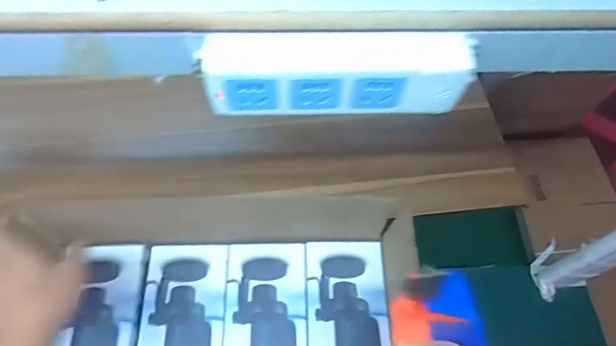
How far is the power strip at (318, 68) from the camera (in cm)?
28.4
